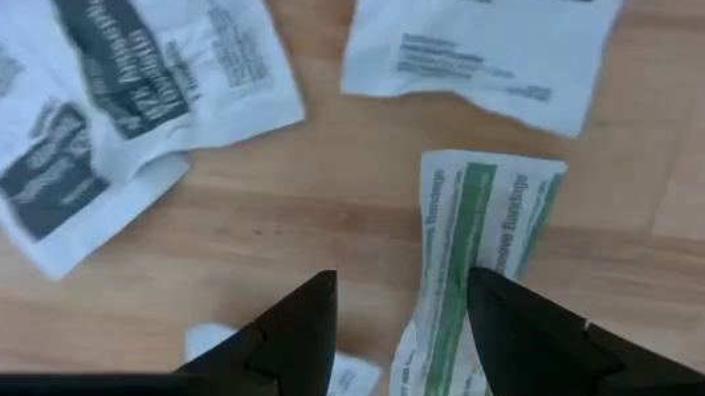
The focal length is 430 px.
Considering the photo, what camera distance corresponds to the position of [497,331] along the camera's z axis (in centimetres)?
8.6

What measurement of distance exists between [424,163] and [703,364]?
0.306 feet

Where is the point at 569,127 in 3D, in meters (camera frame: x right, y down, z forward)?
(0.046, -0.015, 0.090)

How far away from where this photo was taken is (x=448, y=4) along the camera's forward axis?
0.09m

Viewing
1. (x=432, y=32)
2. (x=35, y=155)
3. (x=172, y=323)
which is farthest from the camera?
(x=172, y=323)

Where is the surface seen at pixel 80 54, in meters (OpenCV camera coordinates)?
(-0.062, -0.033, 0.099)

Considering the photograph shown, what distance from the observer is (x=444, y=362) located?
11.9cm

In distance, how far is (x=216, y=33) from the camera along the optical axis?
93mm

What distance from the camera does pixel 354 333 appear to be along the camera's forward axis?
4.85 inches

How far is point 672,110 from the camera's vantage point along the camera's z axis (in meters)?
0.09

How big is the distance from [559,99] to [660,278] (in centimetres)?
5.4

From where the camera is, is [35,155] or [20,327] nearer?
[35,155]

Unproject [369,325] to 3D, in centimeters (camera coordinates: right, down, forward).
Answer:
(0.5, 3.6, 12.1)

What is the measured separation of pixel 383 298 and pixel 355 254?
0.01 meters

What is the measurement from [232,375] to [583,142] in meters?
0.08

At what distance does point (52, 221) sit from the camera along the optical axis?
0.12 metres

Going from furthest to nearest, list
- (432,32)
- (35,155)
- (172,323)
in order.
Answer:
(172,323), (35,155), (432,32)

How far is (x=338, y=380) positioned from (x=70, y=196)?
0.297 ft

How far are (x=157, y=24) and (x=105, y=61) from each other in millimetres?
16

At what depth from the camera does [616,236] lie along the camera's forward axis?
100 mm

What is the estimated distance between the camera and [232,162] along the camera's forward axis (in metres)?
0.11

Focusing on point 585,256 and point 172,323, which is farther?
point 172,323

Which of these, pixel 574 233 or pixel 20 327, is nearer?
pixel 574 233
